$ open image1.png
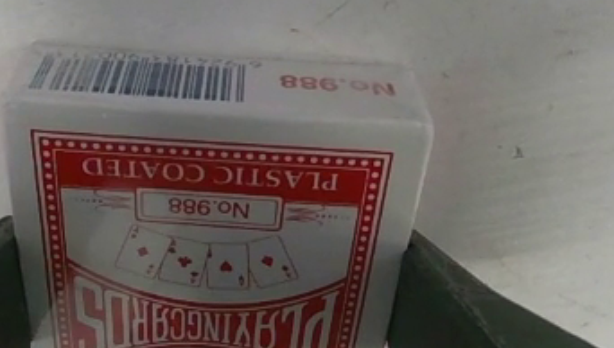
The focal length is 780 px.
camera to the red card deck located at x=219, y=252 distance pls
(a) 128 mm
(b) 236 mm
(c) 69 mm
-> a
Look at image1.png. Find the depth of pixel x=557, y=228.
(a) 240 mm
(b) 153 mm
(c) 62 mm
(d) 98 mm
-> b
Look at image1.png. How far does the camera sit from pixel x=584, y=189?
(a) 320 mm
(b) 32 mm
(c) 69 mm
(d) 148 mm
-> d
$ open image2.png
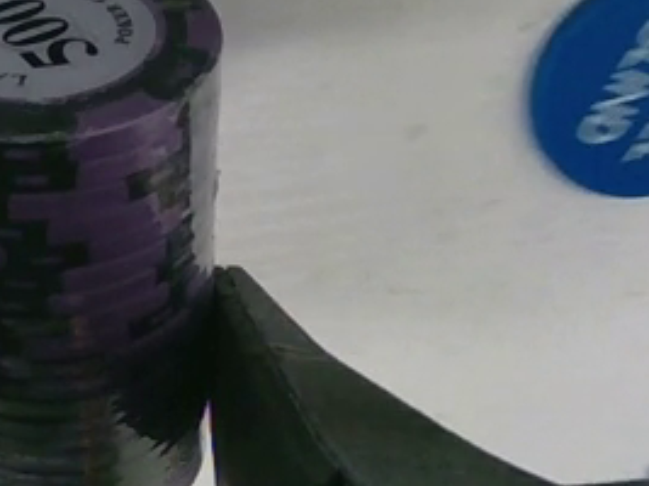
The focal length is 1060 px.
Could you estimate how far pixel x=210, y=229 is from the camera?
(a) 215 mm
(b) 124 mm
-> b
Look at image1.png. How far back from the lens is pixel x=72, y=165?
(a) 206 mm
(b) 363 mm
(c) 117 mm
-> c
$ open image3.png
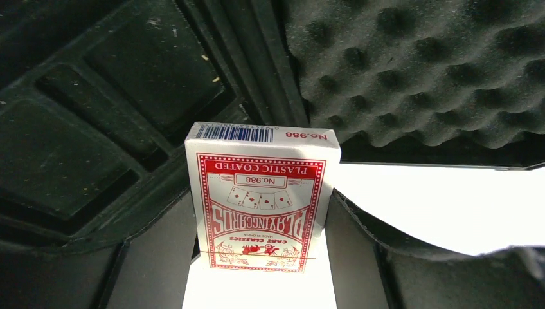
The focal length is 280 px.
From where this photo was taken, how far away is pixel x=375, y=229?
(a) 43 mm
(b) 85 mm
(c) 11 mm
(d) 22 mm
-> b
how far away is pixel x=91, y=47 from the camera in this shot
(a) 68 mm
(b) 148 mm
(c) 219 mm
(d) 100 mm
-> b
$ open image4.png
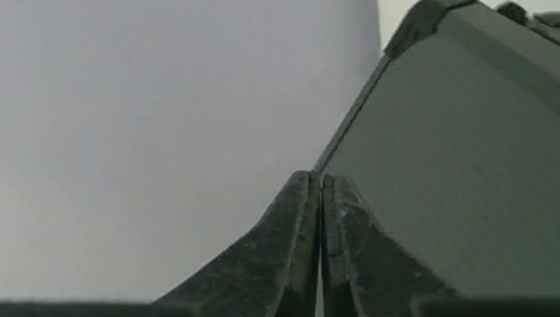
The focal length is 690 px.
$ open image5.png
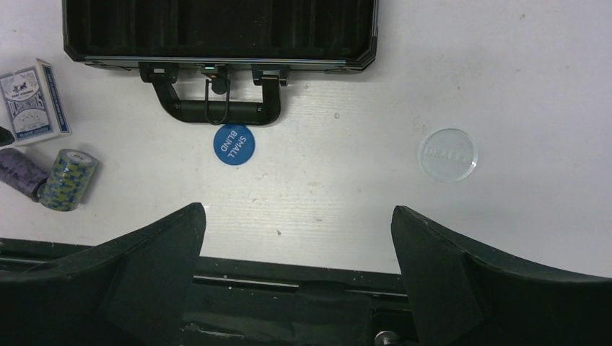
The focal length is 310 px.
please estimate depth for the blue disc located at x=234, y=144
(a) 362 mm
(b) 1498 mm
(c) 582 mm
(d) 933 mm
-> a
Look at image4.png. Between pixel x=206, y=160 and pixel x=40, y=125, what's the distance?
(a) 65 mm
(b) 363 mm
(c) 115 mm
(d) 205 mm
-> d
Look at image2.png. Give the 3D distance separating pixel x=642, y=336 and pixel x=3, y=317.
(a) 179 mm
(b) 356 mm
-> a
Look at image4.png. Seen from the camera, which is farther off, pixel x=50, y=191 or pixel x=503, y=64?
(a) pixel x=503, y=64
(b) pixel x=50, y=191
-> b
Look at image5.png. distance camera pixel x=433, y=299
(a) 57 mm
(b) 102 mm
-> b
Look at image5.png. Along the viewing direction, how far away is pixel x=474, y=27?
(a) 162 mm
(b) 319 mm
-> b
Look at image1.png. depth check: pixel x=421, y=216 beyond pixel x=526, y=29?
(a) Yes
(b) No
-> a
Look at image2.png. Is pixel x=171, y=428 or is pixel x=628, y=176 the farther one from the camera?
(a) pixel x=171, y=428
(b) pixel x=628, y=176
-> b
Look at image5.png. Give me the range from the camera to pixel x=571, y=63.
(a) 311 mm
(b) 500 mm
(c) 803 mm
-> a
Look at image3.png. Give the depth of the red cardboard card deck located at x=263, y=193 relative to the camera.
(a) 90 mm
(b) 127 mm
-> b
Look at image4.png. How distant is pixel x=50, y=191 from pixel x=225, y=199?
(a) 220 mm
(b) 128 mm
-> a
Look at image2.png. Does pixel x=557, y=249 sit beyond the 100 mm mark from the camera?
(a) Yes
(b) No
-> a
